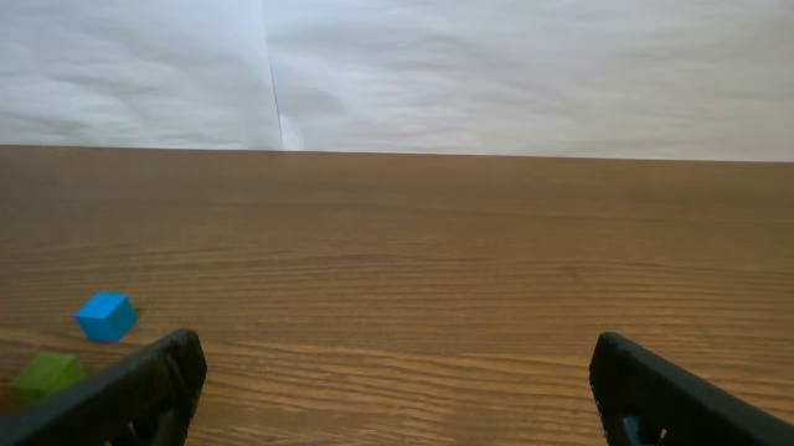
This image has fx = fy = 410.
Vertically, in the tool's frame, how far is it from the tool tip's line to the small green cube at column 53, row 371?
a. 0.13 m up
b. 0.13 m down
b

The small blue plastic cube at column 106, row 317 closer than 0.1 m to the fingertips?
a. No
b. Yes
a

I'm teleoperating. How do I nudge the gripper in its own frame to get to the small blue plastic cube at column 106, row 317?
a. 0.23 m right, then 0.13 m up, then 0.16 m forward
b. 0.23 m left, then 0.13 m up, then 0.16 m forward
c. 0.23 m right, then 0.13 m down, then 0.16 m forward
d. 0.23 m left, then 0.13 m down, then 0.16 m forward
d

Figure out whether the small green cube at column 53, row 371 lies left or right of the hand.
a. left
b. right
a

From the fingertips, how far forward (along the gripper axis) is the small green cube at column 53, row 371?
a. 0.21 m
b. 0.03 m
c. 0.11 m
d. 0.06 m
c

